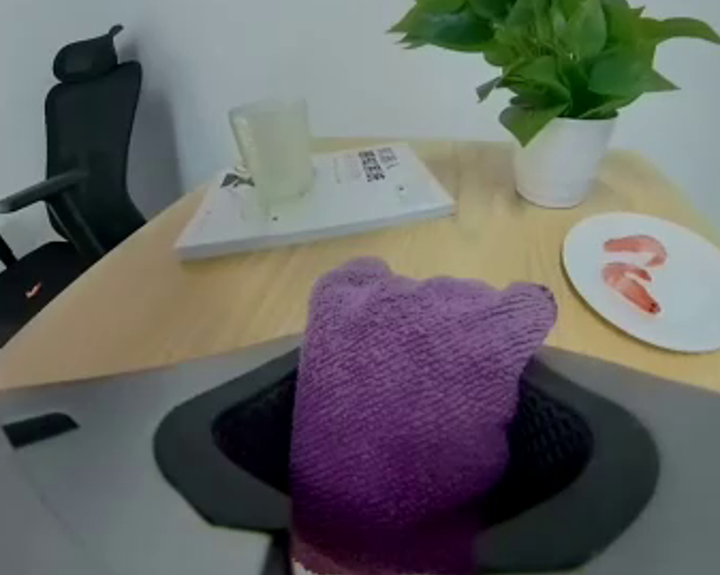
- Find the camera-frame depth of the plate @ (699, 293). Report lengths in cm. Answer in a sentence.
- The distance from the camera to the plate @ (699, 293) is 16.5 cm.
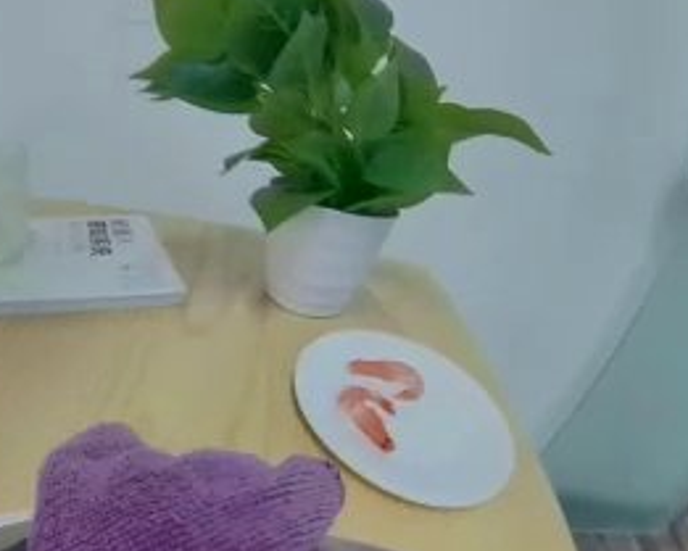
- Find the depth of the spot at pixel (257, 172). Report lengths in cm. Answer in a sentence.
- The distance from the camera to the spot at pixel (257, 172) is 77.5 cm.
